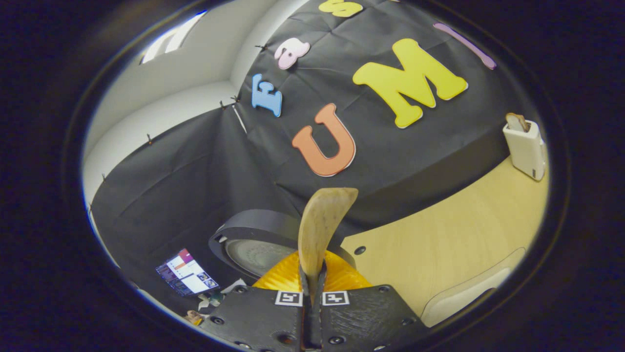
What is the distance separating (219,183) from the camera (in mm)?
922

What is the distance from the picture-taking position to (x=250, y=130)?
103.4cm

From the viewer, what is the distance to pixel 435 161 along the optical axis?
0.46 meters

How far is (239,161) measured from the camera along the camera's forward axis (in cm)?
99.5

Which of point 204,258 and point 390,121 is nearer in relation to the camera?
point 390,121

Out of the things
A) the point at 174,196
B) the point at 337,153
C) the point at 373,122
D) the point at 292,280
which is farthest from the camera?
the point at 174,196

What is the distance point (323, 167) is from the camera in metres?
0.81

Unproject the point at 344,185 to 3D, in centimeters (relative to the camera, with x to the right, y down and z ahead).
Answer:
(16.7, -3.0, 77.6)

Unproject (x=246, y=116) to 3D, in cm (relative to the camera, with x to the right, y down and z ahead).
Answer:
(-48.1, -63.1, 101.5)

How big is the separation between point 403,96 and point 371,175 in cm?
40.5

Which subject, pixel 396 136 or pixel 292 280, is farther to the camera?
pixel 396 136

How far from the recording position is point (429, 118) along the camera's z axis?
1.275 feet

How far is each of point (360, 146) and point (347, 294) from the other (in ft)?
2.15

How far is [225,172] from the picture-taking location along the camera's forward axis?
37.29 inches

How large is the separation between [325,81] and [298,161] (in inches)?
20.25

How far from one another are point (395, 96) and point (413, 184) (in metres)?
0.40

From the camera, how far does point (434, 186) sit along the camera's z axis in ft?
1.65

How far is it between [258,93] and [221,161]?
22.52 inches

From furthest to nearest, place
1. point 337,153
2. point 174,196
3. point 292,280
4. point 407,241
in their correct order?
1. point 174,196
2. point 337,153
3. point 407,241
4. point 292,280

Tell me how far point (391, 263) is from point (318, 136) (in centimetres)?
69.1

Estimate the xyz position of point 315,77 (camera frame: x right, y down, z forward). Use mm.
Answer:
(24, -598, 570)

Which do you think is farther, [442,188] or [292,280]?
[442,188]

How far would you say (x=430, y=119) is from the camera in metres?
0.39
